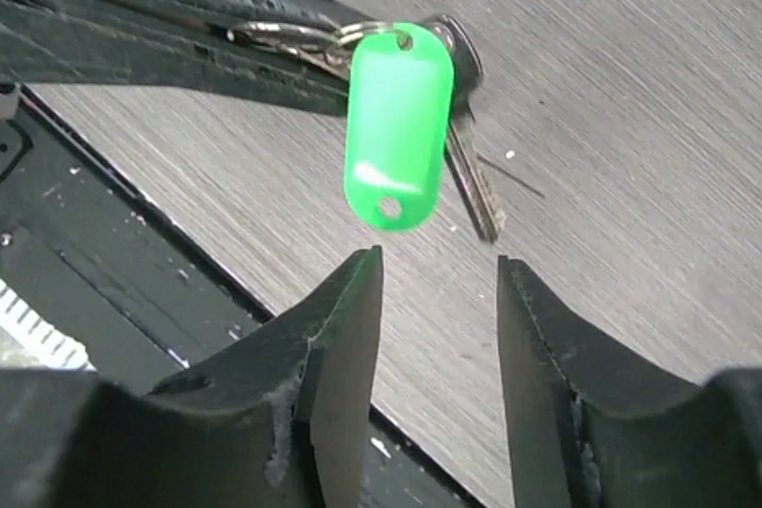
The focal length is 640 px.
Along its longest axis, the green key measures 47 millimetres.
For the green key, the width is 21 millimetres.
